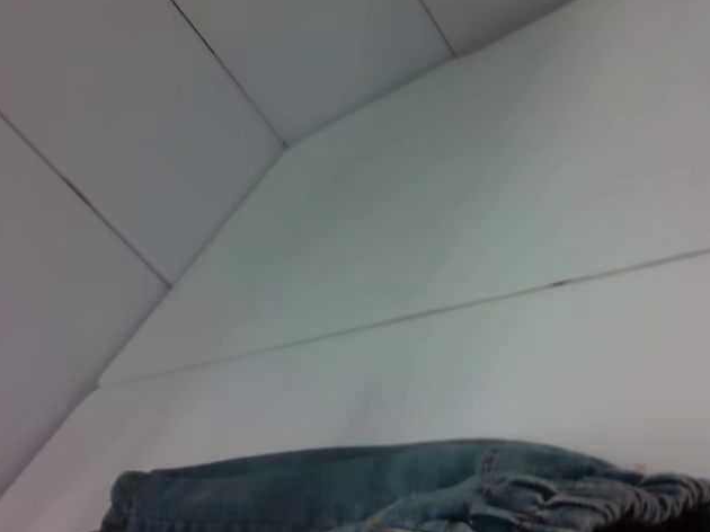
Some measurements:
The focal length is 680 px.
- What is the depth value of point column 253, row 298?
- ~80.7 centimetres
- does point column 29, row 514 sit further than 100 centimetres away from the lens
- nope
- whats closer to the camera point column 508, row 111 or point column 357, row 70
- point column 508, row 111
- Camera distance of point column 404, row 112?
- ~100.2 centimetres
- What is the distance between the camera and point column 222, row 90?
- ~118.3 centimetres
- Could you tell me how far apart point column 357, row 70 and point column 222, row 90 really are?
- ~24.3 centimetres
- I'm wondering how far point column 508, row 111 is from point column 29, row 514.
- ~67.1 centimetres
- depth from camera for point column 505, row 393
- ~41.6 centimetres
